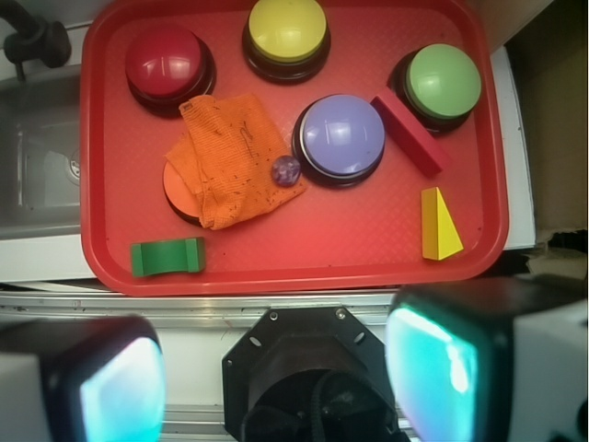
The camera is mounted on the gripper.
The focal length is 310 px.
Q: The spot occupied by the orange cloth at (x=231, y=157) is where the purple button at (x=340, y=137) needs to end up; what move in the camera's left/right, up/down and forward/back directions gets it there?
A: 9.0 centimeters left, then 2.0 centimeters down, then 1.5 centimeters back
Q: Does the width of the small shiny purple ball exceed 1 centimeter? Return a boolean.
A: true
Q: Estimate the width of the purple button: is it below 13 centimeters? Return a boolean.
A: true
